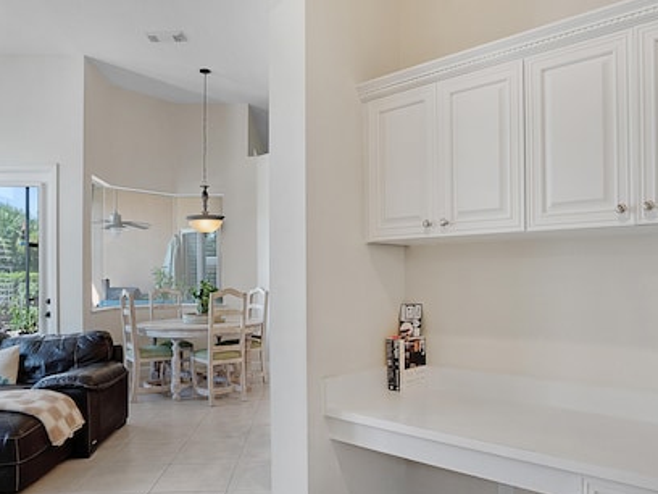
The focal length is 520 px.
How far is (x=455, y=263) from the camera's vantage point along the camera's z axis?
2494 millimetres

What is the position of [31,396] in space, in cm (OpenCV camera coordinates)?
(-208, 105, 366)

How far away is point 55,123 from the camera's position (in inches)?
228

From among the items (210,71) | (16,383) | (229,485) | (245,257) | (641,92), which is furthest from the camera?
(245,257)

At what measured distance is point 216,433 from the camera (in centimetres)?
438

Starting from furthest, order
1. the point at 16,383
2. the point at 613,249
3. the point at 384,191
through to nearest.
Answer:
the point at 16,383 > the point at 384,191 > the point at 613,249

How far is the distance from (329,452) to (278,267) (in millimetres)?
845

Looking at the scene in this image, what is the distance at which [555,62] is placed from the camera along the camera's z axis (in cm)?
186

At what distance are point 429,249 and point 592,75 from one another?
1.09 meters

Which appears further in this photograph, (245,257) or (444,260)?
(245,257)

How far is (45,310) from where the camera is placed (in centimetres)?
582

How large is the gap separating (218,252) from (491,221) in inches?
234

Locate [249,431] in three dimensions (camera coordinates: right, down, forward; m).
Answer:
(-0.69, 1.61, 4.43)

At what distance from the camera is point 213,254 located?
760 cm

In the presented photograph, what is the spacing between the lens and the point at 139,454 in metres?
3.89

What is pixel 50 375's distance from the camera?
424cm

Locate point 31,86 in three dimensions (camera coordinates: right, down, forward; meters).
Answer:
(-3.16, -1.70, 5.80)

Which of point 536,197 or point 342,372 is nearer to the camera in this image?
point 536,197

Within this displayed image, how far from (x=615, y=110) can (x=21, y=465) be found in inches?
146

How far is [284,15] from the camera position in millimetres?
2283

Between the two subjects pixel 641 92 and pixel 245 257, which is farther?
pixel 245 257

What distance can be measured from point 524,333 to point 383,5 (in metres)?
1.75

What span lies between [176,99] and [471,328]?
5.99 metres
